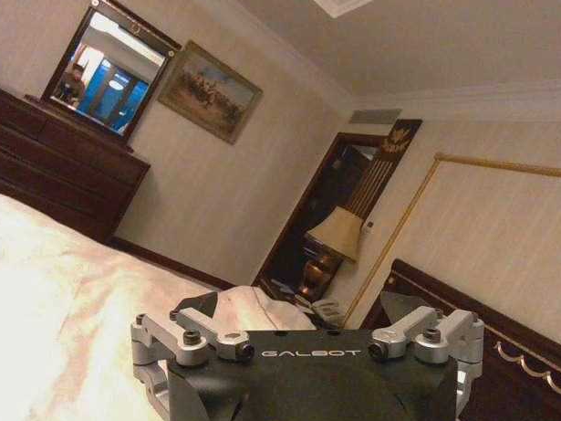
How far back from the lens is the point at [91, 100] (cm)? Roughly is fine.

Approximately 290 cm.

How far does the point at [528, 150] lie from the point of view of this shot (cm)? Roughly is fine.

Approximately 198 cm.

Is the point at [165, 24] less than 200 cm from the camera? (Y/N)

N.

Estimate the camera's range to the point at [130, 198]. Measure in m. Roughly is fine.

Approximately 2.79 m.

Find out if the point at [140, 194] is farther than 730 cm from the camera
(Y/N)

N.

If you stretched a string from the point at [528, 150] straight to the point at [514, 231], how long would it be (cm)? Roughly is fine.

Approximately 49 cm.

